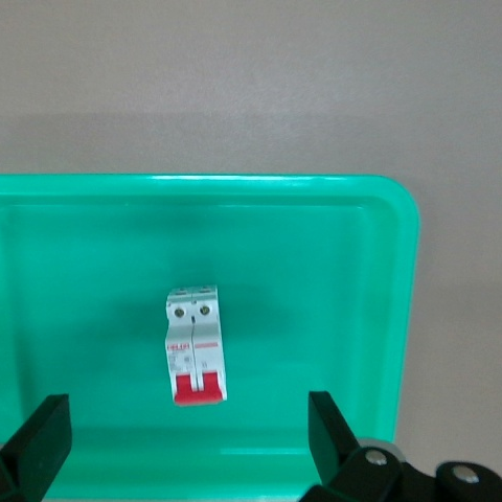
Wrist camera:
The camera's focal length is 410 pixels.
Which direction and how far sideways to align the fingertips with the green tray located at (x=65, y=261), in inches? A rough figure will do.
4 inches left.
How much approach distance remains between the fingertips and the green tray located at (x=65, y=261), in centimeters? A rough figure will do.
About 16 centimeters.
